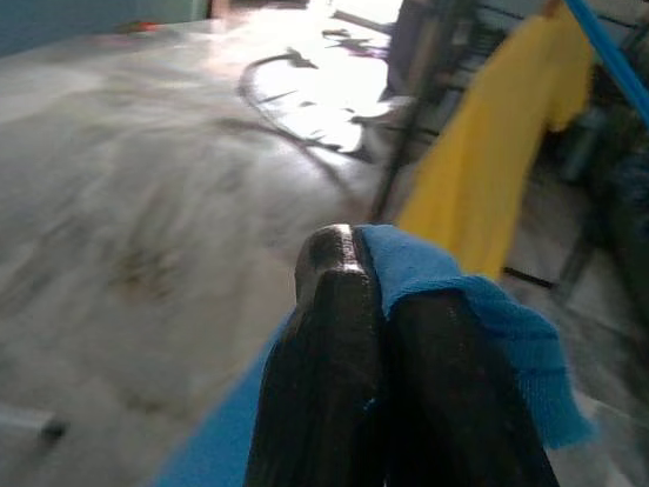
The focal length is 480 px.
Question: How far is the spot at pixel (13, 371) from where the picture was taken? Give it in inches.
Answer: About 33.5 inches

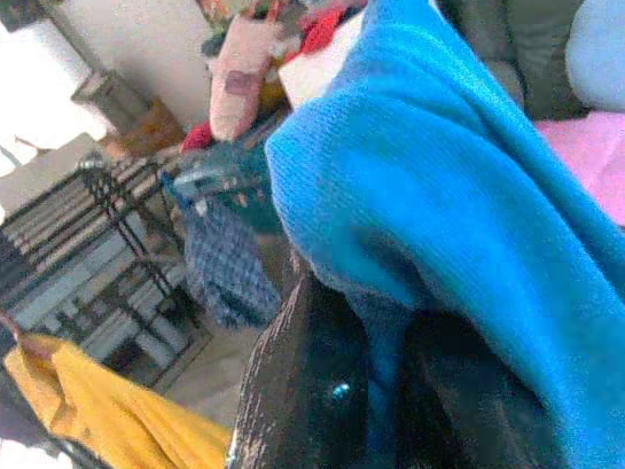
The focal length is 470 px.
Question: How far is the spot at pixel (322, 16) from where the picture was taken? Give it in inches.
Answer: About 45.9 inches

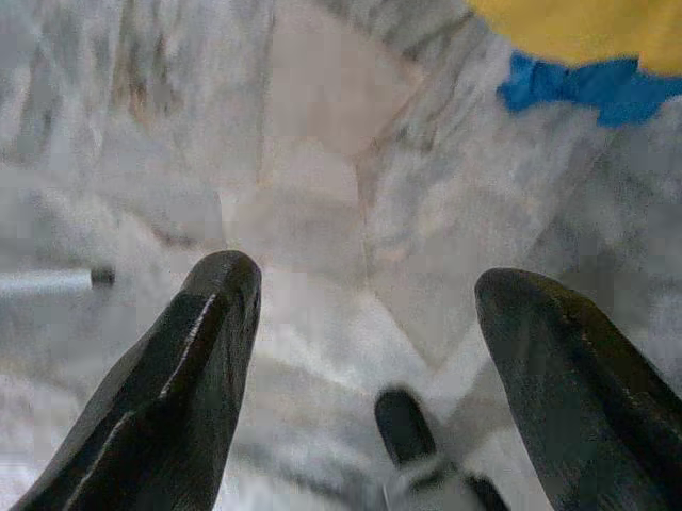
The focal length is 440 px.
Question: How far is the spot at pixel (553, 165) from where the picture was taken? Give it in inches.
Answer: About 26.2 inches

